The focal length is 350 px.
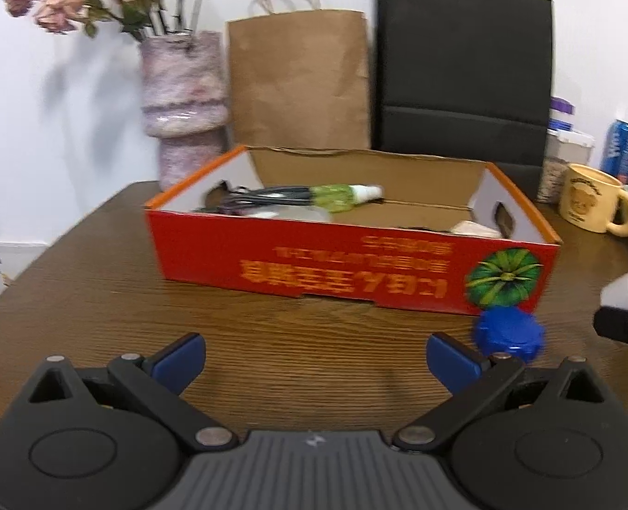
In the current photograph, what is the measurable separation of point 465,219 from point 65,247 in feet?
1.679

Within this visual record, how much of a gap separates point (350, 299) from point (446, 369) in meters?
0.159

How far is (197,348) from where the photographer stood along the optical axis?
12.7 centimetres

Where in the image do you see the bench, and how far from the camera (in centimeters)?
[86, 311], 25.6 centimeters

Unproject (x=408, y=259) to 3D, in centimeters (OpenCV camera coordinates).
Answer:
(6.6, 0.3, 23.4)

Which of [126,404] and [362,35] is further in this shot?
[362,35]

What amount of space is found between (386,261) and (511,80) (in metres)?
0.351

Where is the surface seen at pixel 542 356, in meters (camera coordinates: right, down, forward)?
(0.168, 0.075, 0.207)

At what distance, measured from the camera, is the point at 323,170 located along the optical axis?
0.447m

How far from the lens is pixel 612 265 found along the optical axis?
304mm

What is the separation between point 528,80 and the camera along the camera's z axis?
36.7 cm

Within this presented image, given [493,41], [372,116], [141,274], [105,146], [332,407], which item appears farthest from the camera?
[105,146]

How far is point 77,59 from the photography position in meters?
0.479

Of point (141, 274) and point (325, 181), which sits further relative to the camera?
point (325, 181)

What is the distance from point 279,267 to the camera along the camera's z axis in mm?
261

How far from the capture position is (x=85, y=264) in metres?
0.324

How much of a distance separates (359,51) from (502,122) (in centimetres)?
22.4

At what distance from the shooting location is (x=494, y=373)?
0.083 m

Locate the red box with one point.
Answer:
[351, 260]
